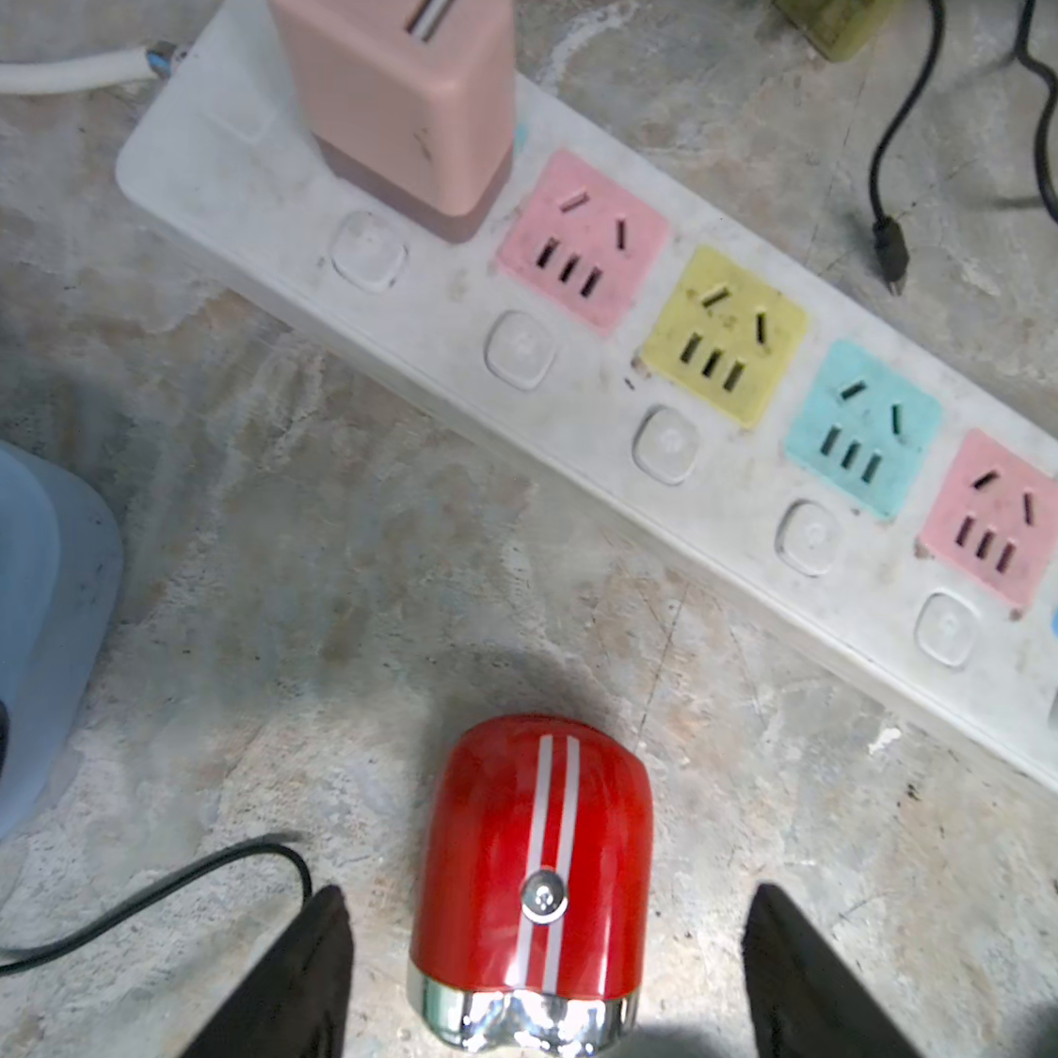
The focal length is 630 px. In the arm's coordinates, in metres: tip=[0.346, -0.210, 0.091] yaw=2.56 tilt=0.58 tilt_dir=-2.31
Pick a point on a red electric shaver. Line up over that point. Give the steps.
Red electric shaver: at (537, 881)
Where the gripper would land: (524, 806)
Offset right in the picture ≈ 0.003 m
Offset up in the picture ≈ -0.015 m
Picture right, in the arm's axes = (cos(yaw), sin(yaw)) = (cos(2.56), sin(2.56)) = (-0.836, 0.549)
Picture up, in the arm's axes = (-sin(yaw), cos(yaw)) = (-0.549, -0.836)
Move = offset right × picture right + offset up × picture up = 0.003 × (-0.836, 0.549) + (-0.015) × (-0.549, -0.836) = (0.006, 0.014) m
Goal = tip + move = (0.346, -0.210) + (0.006, 0.014) = (0.352, -0.196) m
Length of the move = √(0.006² + 0.014²) = 0.015 m
Lined up to begin with (within 0.02 m)? 0.015 < 0.02, so yes
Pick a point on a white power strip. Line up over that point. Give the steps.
White power strip: at (633, 520)
Where the gripper would land: (524, 806)
Offset right in the picture ≈ 0.027 m
Offset up in the picture ≈ 0.063 m
Picture right, in the arm's axes = (cos(yaw), sin(yaw)) = (cos(2.56), sin(2.56)) = (-0.836, 0.549)
Picture up, in the arm's axes = (-sin(yaw), cos(yaw)) = (-0.549, -0.836)
Move = offset right × picture right + offset up × picture up = 0.027 × (-0.836, 0.549) + 0.063 × (-0.549, -0.836) = (-0.057, -0.038) m
Goal = tip + move = (0.346, -0.210) + (-0.057, -0.038) = (0.289, -0.248) m
Length of the move = √((-0.057)² + (-0.038)²) = 0.069 m
Lined up to begin with (within 0.02 m)? 0.069 ≥ 0.02, so no
